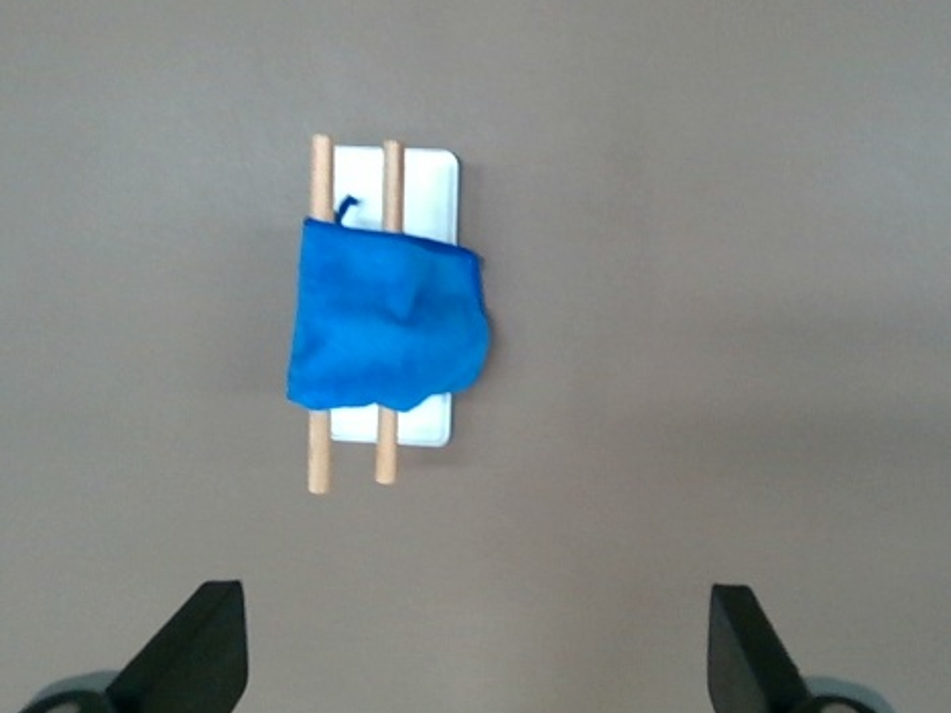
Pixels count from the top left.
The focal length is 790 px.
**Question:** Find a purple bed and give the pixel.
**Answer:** Not in view.

**Question:** From the camera, how far is the towel?
**Answer:** 0.535 metres.

